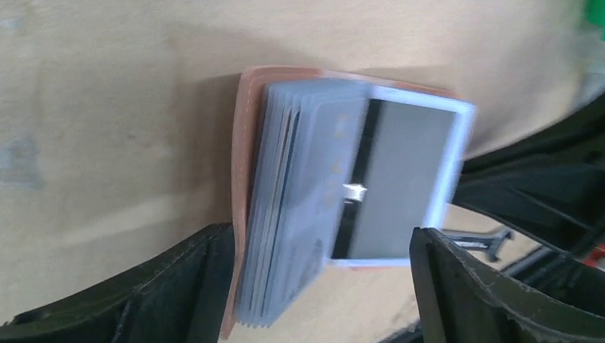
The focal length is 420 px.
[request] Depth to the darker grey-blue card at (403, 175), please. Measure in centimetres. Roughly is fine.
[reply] Approximately 21 cm
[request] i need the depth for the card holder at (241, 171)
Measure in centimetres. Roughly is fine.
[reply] Approximately 16 cm
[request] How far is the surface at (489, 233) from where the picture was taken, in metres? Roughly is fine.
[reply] Approximately 0.34 m
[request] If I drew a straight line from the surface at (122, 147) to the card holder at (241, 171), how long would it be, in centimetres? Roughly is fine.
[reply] Approximately 4 cm
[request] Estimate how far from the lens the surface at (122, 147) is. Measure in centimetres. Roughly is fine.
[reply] Approximately 15 cm
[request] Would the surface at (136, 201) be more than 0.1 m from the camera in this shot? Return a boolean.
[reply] True
